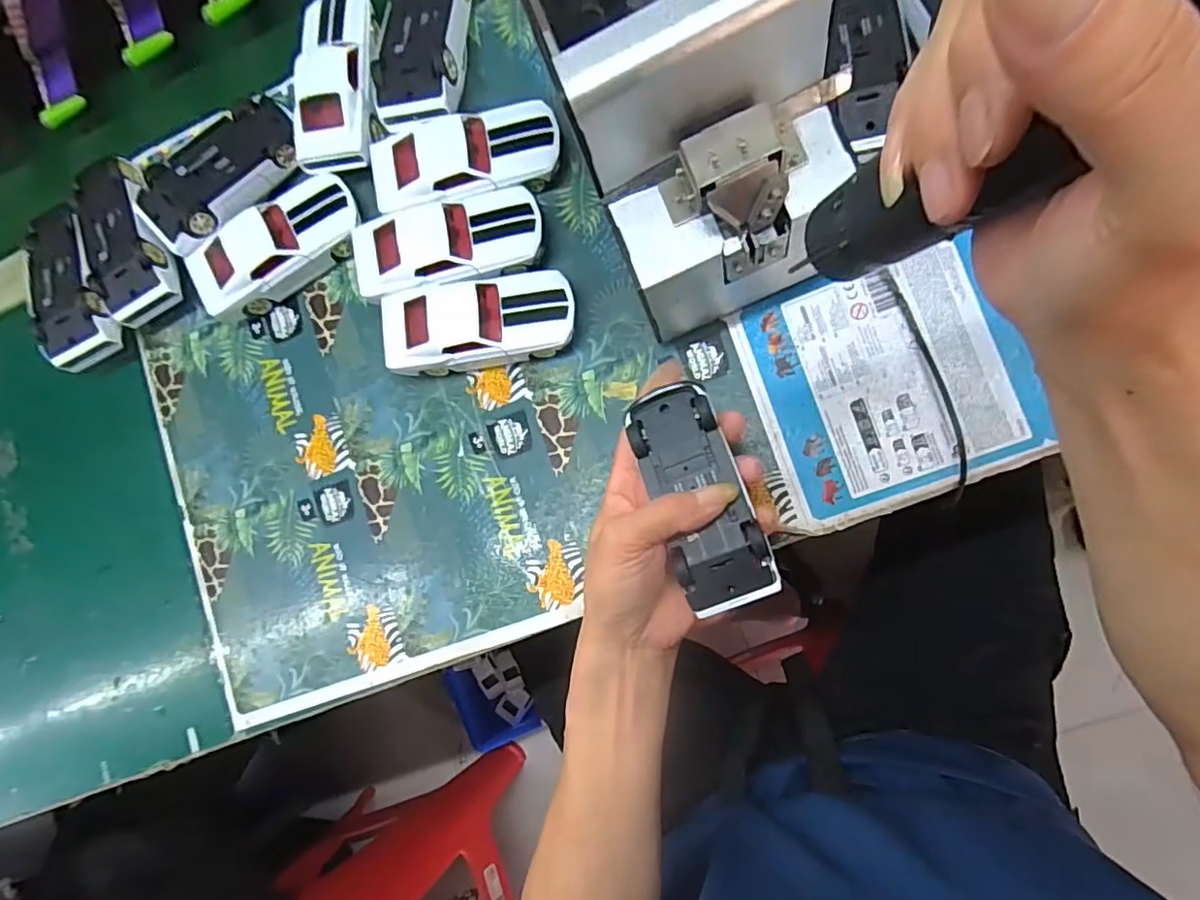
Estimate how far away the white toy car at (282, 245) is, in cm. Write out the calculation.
Endpoints: (198, 298), (353, 196)
Actual span ≈ 13.2 cm
Span in the image = √((353 - 198)² + (298 - 196)²) = 186 px
Focal length ≈ 580 px
Distance from the camera = focal length · actual span / span in the image = 580 · 13.2 / 186 = 41.2 cm
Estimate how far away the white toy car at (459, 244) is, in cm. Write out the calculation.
Endpoints: (353, 263), (542, 220)
Actual span ≈ 13.1 cm
Span in the image = √((542 - 353)² + (263 - 220)²) = 194 px
Distance from the camera = focal length · actual span / span in the image = 580 · 13.1 / 194 = 39.2 cm
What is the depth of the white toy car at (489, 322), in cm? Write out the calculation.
Endpoints: (382, 338), (575, 311)
Actual span ≈ 13.0 cm
Span in the image = √((575 - 382)² + (338 - 311)²) = 195 px
Distance from the camera = focal length · actual span / span in the image = 580 · 13.0 / 195 = 38.7 cm
